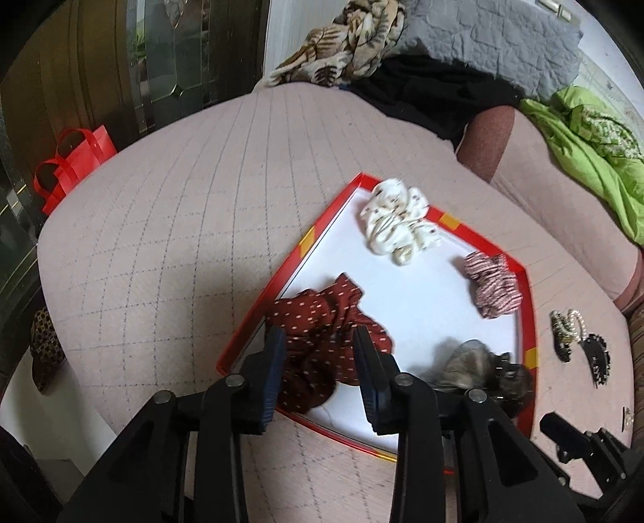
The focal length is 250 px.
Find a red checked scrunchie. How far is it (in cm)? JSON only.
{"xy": [493, 288], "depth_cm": 21.0}
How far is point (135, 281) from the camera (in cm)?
18.4
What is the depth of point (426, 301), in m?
0.22
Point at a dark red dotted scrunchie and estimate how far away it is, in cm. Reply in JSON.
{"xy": [322, 326], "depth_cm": 15.6}
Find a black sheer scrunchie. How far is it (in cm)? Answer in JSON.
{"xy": [475, 368], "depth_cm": 15.1}
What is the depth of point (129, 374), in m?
0.14
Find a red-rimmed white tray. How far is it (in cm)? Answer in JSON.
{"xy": [419, 298], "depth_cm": 21.7}
